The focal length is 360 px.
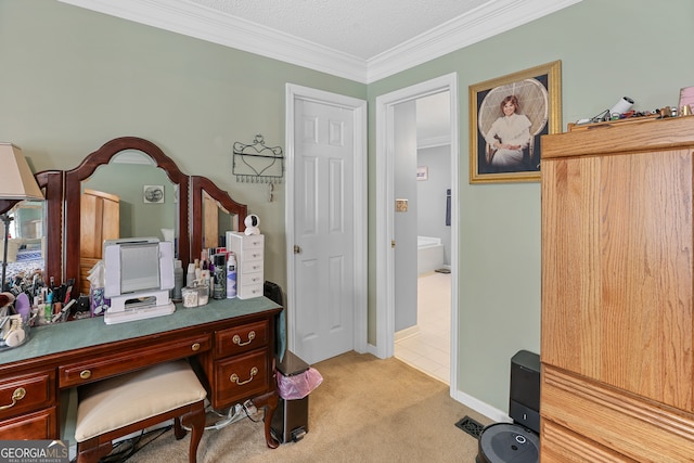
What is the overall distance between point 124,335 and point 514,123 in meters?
2.29

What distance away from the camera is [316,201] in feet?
9.57

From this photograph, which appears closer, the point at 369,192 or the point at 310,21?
the point at 310,21

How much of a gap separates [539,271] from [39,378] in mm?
2352

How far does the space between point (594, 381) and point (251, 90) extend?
244 centimetres

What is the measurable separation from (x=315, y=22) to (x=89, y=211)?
5.74 ft

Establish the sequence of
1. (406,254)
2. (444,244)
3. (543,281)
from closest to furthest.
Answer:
(543,281)
(406,254)
(444,244)

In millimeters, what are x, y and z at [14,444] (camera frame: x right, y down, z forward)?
(-1215, 777, 1325)

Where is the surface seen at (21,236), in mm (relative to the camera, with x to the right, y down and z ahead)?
(-1570, 26, 1747)

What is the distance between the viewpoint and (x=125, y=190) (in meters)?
2.01

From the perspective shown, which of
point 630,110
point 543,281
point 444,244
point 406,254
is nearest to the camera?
point 543,281

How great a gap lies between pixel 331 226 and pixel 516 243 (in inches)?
56.8

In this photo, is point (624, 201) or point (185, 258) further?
point (185, 258)

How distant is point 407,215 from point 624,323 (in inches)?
100

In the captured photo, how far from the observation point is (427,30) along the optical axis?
8.08 feet

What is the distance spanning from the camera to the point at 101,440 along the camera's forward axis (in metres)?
1.46

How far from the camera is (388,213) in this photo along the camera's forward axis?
3.06m

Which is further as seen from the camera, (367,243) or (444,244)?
(444,244)

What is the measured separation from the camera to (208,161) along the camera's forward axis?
233 cm

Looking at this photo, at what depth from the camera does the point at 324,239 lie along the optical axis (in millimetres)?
2994

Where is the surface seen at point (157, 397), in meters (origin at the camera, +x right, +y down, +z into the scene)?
(-0.83, 0.72, 1.58)

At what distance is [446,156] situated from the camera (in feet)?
23.4

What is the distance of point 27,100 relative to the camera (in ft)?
5.85
